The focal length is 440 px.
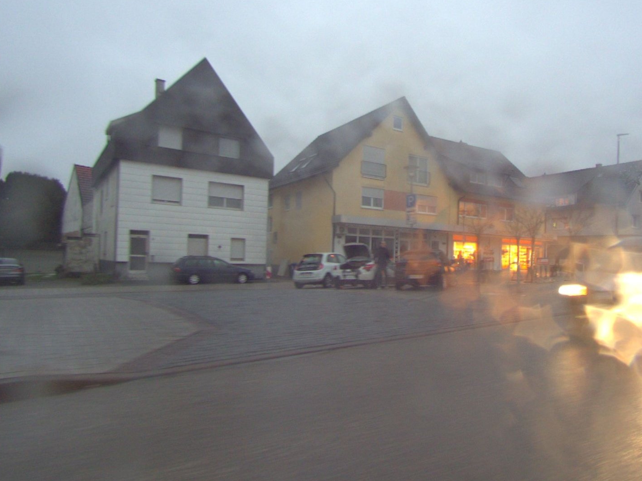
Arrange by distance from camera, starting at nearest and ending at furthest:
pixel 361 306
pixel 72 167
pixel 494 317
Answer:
pixel 494 317 → pixel 361 306 → pixel 72 167

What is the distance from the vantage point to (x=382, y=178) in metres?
32.0

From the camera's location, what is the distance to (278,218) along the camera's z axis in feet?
121

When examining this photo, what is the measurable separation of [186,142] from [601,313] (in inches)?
945

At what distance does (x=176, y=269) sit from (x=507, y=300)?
17.8 metres

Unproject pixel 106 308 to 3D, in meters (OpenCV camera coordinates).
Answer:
(-3.97, 1.21, 8.63)

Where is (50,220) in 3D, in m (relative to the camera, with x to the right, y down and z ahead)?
(-27.49, -1.94, 48.04)

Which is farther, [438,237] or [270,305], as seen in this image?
[438,237]

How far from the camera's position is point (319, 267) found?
1892 cm

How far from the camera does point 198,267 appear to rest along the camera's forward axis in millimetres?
24357

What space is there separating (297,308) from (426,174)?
27.2 m

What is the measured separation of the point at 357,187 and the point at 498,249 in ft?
50.2

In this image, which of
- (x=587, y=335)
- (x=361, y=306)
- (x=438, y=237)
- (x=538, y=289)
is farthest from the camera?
(x=438, y=237)

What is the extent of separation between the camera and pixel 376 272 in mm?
16562

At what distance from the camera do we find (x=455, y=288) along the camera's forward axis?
47.9ft

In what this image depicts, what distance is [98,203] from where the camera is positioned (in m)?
33.3

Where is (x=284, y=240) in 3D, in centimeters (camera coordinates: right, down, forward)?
(-296, 1, 3666)

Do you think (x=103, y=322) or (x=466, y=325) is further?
(x=466, y=325)

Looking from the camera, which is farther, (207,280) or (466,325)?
(207,280)

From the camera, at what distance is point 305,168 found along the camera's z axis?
3261 cm

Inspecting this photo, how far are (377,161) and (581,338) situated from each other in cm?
2566

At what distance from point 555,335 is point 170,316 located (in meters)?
6.53

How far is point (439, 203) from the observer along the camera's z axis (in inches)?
1364
